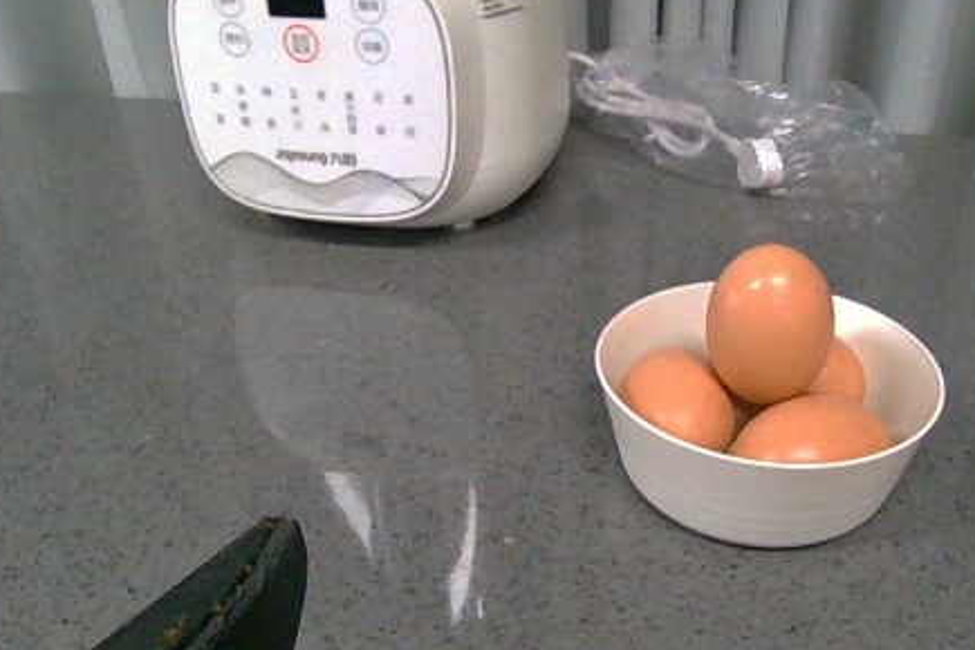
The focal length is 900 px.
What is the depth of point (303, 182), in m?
0.465
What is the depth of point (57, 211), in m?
0.545
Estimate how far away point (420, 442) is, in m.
0.344
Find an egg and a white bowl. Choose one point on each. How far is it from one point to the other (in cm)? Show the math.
Egg: pixel (772, 308), depth ≈ 28.9 cm
White bowl: pixel (763, 505), depth ≈ 27.4 cm
Offset in the image plane ≈ 6.1 cm
Depth offset = 28.9 − 27.4 = 1.5 cm
Distance = √(offset in the image plane² + depth offset²) = √(6.1² + 1.5²) = 6.3 cm
